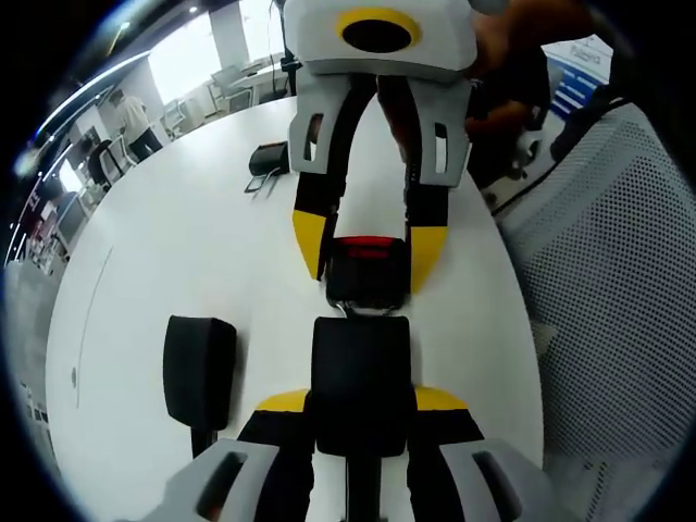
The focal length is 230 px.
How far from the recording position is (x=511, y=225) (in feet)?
0.561

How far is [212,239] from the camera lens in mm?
182

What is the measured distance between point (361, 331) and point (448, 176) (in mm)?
92

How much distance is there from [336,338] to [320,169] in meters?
0.090

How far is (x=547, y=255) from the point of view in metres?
0.136

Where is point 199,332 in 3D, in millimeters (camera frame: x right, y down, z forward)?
(-95, 35, 112)

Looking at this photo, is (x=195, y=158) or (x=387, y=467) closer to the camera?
(x=387, y=467)

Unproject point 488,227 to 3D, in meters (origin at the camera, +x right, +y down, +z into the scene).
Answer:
(0.113, -0.041, 0.173)

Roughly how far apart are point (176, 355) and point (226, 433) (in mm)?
60

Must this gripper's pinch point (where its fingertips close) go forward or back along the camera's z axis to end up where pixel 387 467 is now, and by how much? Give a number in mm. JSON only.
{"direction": "back", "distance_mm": 19}

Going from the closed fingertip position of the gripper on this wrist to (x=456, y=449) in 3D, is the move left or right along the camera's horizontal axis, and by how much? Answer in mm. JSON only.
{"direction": "right", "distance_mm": 26}

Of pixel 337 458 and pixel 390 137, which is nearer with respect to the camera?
pixel 337 458

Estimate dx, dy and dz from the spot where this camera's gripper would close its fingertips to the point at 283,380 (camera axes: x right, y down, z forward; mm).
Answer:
(-48, 5, 9)

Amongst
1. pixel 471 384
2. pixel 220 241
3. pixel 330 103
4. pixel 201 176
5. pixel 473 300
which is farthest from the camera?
pixel 201 176

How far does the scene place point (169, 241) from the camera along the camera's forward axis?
0.188m

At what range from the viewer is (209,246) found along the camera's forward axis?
7.03 inches

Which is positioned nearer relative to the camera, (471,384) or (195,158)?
(471,384)

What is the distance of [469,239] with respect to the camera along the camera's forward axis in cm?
16.7

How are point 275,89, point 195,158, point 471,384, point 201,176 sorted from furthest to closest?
point 275,89 > point 195,158 > point 201,176 > point 471,384

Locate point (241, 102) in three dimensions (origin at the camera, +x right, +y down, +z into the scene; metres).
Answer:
(-0.922, -1.376, 1.281)

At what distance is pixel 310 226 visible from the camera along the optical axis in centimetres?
13.1

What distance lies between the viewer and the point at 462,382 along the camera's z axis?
0.118 metres

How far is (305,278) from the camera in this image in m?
0.157

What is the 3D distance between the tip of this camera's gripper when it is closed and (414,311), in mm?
55

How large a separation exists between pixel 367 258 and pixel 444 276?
2.28 inches

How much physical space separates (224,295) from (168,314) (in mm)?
66

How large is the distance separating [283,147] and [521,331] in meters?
0.278
